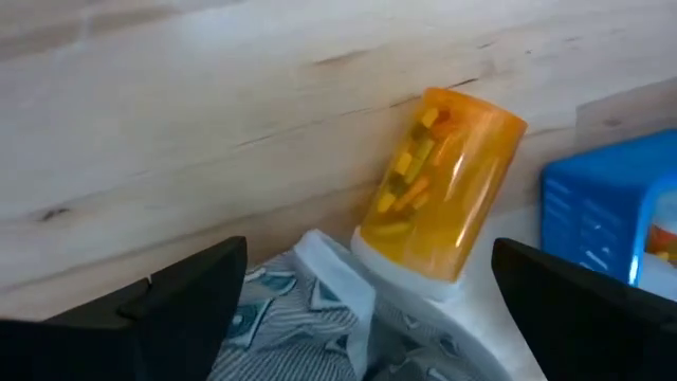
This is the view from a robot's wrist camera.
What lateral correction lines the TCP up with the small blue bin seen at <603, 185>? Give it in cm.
right by 8.9cm
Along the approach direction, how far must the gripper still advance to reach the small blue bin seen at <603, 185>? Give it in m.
0.026m
